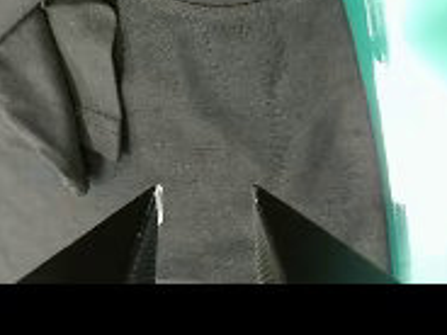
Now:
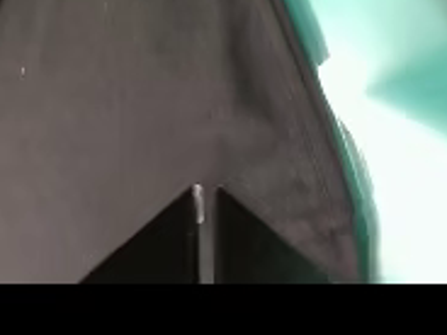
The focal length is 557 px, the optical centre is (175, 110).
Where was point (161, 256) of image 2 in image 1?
on the gripper
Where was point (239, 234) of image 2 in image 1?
on the gripper
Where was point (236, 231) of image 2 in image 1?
on the gripper
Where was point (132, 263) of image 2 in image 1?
on the gripper
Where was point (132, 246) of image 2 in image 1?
on the gripper
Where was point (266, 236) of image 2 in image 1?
on the gripper
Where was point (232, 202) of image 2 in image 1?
on the gripper
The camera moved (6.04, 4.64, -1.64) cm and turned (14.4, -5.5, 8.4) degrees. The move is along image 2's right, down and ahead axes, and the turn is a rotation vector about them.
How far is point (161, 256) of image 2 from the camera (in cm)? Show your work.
In image 1: it moves with the camera, so can't triangulate
Depth by eye ≈ 11.7 cm
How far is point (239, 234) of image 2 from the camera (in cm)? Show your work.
In image 1: it moves with the camera, so can't triangulate
Depth by eye ≈ 12.8 cm
